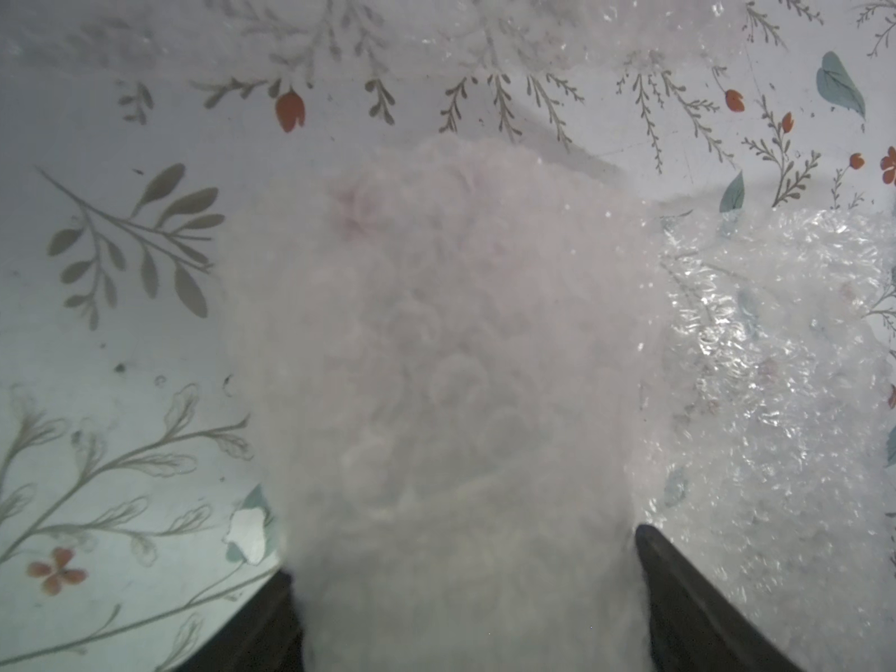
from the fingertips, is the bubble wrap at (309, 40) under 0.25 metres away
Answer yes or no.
yes
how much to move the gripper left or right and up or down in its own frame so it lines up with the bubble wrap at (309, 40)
0.054 metres to the left and 0.110 metres up
